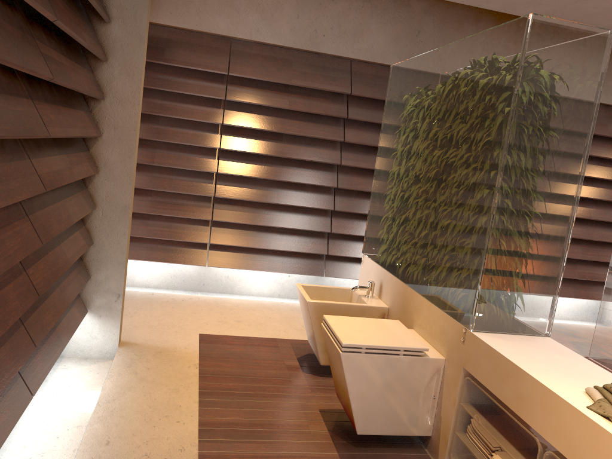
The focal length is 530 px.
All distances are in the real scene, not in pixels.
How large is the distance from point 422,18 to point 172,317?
3.07 meters

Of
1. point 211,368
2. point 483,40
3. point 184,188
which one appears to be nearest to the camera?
point 483,40

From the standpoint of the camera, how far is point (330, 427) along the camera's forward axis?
2.40 meters

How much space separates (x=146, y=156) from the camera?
13.3 feet

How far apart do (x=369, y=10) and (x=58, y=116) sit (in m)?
2.96

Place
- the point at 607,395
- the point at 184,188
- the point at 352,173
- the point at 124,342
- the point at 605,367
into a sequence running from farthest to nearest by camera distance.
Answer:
1. the point at 352,173
2. the point at 184,188
3. the point at 605,367
4. the point at 124,342
5. the point at 607,395

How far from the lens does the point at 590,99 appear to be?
2.00 m

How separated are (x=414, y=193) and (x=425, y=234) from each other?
0.28m

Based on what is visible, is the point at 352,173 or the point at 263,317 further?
the point at 352,173

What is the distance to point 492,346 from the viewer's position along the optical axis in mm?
1934

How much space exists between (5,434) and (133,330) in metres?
1.56

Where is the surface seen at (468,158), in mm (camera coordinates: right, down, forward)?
(684, -298, 2233)

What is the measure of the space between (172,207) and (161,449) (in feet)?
7.83

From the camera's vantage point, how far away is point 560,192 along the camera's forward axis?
2.04m

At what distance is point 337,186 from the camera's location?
14.7ft

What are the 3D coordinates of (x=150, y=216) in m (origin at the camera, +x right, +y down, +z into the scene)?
(-1.23, -0.11, 4.19)

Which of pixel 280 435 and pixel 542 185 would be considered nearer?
pixel 542 185

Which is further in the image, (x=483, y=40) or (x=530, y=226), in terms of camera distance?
(x=483, y=40)

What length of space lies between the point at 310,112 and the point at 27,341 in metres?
2.90

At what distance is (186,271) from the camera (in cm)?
442

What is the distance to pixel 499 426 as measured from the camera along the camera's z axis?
1.95 meters

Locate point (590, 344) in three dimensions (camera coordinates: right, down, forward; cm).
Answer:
(228, 92, 425)

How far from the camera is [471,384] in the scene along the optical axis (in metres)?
2.10
